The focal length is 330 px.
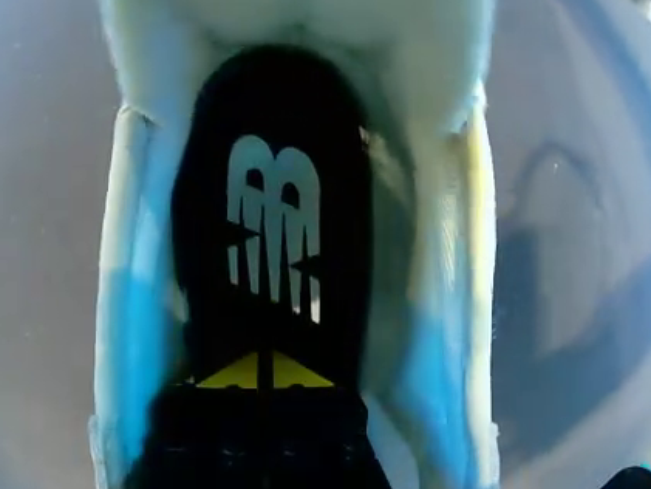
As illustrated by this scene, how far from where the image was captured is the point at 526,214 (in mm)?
151

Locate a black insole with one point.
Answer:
[269,237]

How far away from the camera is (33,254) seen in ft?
0.386

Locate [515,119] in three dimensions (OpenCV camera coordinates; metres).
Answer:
(0.108, -0.065, 0.149)

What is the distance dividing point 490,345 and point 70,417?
23.2cm

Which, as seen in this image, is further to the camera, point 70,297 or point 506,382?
point 506,382

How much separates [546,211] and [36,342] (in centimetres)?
29.0

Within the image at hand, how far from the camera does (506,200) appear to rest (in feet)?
0.489

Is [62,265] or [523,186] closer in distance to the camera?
[62,265]

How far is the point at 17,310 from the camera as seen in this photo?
4.59 inches

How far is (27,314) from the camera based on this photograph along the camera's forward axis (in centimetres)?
11.8

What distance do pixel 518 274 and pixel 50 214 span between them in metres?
0.242

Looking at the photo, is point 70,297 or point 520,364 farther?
point 520,364

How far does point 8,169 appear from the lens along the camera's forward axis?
0.368 feet

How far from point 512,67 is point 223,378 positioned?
0.209 meters

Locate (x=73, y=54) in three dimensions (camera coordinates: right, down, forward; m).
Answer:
(-0.132, -0.104, 0.115)

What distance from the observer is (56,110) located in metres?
0.116

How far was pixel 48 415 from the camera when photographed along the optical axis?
12.1 centimetres
